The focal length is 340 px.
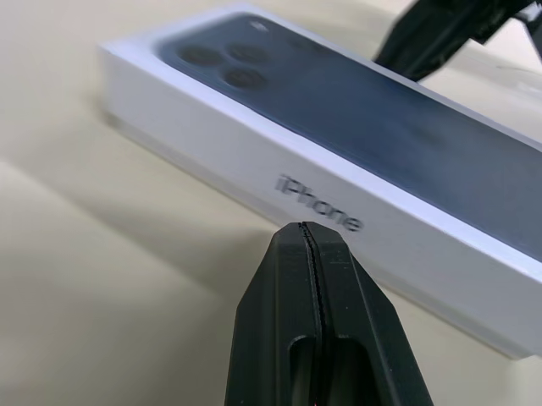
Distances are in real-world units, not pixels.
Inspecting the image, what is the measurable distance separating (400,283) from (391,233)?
0.068ft

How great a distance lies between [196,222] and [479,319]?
9.7 centimetres

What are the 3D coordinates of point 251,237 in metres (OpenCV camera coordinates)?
(-0.008, 0.012, 0.115)

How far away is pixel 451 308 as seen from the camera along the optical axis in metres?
0.10

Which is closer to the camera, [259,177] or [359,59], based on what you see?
[259,177]

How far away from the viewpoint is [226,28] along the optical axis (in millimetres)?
131

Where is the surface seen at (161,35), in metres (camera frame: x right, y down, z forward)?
(-0.040, -0.060, 0.118)

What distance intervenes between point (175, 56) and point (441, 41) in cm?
14.0

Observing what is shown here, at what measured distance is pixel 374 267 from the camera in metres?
0.10

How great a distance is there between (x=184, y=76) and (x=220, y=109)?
0.065ft

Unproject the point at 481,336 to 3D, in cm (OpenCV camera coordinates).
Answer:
(6.9, 4.4, 10.9)

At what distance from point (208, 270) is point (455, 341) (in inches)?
3.25

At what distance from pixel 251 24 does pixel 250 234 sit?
89 mm

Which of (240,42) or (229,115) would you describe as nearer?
(229,115)

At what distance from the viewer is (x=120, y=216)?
0.359ft

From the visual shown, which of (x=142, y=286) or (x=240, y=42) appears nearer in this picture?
(x=142, y=286)

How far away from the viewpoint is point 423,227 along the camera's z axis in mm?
87

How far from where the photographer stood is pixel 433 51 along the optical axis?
0.574 ft

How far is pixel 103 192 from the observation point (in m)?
0.11

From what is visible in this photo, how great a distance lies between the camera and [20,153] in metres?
0.12

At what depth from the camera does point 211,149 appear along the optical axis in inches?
4.29
